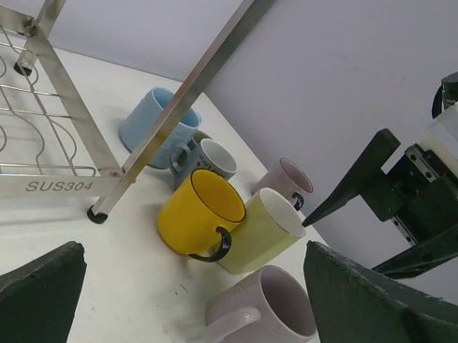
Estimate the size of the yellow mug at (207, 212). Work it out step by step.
Real span ≈ 11.5 cm
Edges: (178, 252), (229, 184)
Span in pixels = √((229 - 178)² + (252 - 184)²) = 85 px
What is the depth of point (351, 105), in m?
0.802
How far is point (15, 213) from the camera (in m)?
0.357
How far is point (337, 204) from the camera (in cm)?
37.6
